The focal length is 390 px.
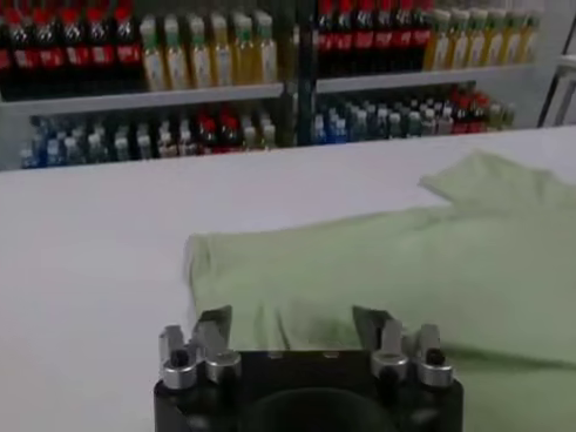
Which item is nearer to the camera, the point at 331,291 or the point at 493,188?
the point at 331,291

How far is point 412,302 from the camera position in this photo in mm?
357

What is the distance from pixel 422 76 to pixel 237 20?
664 millimetres

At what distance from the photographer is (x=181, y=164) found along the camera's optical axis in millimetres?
593

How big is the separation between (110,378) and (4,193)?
0.377 meters

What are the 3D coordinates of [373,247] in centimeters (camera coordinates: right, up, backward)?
(9.3, -3.4, -42.8)

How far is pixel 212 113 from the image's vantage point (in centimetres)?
141.0

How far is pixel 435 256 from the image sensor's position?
41.6 centimetres

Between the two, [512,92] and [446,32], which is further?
[512,92]

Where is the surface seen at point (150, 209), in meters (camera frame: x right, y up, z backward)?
(-0.175, 0.008, -0.485)

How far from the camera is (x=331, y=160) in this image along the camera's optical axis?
613 mm

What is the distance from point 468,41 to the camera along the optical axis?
1.389 metres

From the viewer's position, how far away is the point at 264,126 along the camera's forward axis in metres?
1.372

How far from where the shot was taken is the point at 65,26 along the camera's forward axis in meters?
1.073

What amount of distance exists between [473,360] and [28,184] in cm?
58.3

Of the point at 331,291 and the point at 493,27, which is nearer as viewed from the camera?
the point at 331,291

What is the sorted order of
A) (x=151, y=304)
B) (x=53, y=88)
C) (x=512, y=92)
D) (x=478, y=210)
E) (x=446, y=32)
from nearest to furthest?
(x=151, y=304), (x=478, y=210), (x=53, y=88), (x=446, y=32), (x=512, y=92)

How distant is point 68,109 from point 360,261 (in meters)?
1.109

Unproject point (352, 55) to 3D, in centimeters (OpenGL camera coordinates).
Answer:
(21.7, 54.2, -132.8)

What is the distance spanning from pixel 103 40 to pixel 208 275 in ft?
3.368

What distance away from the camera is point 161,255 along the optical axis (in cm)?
40.8

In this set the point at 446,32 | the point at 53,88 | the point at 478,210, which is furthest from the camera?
the point at 446,32

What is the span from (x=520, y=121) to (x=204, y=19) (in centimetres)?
130.2
